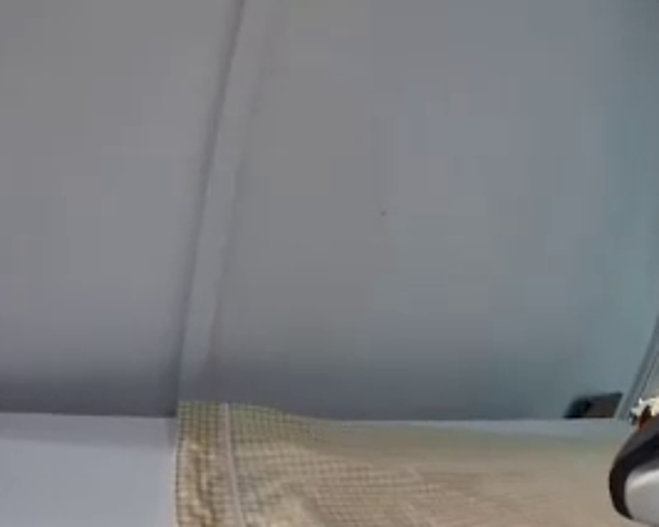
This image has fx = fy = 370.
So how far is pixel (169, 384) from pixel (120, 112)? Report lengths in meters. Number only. 0.23
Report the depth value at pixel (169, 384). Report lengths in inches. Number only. 12
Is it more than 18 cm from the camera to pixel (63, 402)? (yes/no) Yes
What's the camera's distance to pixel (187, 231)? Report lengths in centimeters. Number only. 30
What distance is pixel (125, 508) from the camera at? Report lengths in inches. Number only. 6
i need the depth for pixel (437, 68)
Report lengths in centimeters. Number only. 43
